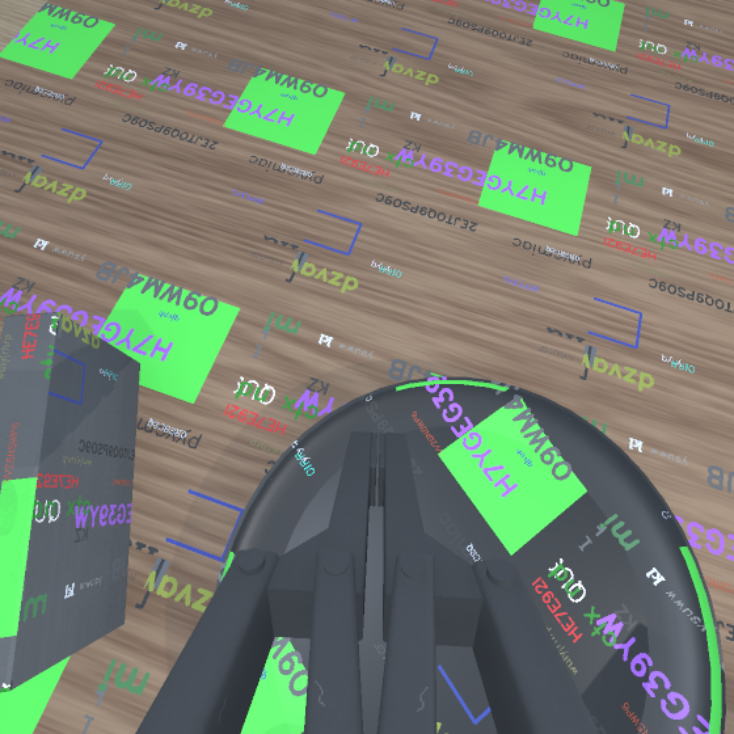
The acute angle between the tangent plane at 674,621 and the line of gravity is 70 degrees.
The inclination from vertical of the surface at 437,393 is 60 degrees.
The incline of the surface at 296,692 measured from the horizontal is 0 degrees.
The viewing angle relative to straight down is 18 degrees.
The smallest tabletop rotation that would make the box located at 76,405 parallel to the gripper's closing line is 82 degrees.
